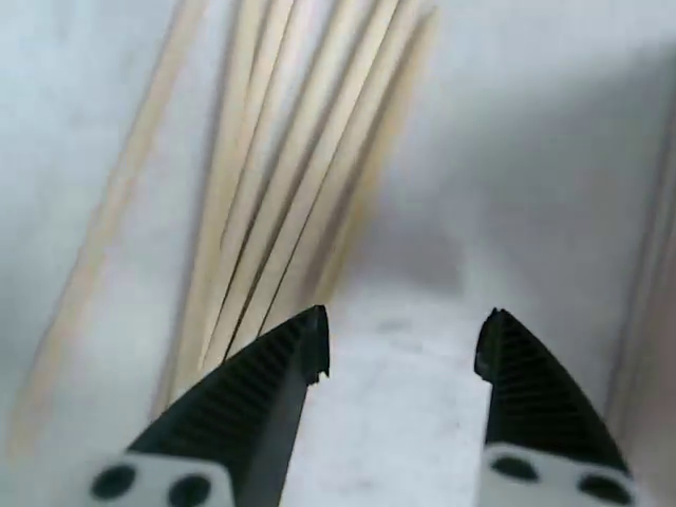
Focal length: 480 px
<question>How much further from the lens than the surface at (554,449) is the surface at (486,177), in m?</question>
<answer>around 0.064 m</answer>
<question>Work out how far the surface at (117,115) is from the camera's viewpoint. Give it in m.</question>
<answer>around 0.151 m</answer>
<question>how far away is the surface at (51,170) from the camera in this shot
Give it in m.</question>
<answer>around 0.155 m</answer>
<question>Is distance camera to the surface at (405,490) smaller than 0.08 m?</question>
<answer>no</answer>
